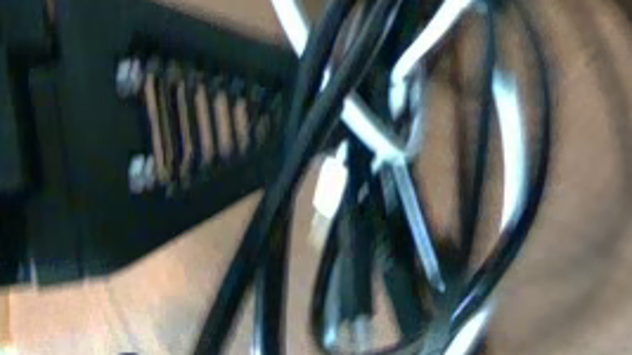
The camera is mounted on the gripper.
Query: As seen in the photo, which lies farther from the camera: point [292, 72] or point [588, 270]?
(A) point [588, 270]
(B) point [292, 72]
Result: (B)
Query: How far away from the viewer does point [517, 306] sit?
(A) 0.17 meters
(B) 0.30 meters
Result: (A)
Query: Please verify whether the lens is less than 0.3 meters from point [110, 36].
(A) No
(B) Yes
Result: (B)
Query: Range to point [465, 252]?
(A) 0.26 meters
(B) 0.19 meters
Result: (B)
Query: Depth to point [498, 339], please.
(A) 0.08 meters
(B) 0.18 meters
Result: (B)
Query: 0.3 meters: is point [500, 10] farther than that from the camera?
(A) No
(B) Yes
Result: (A)
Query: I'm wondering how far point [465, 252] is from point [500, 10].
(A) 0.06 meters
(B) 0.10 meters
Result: (A)
